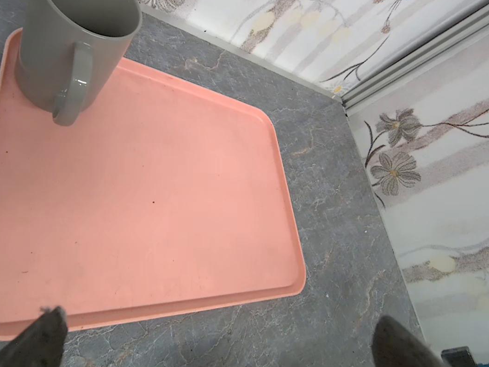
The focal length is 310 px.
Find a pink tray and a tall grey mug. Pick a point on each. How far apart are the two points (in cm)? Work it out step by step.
Pink tray: at (132, 218), depth ≈ 31.2 cm
Tall grey mug: at (83, 12), depth ≈ 28.5 cm
Difference in the image plane ≈ 18.7 cm
Depth difference = 31.2 − 28.5 = 2.7 cm
Straight-line distance = √(difference in the image plane² + depth difference²) = √(18.7² + 2.7²) = 18.9 cm
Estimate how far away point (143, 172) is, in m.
0.341
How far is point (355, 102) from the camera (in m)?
0.836
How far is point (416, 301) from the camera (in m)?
0.687
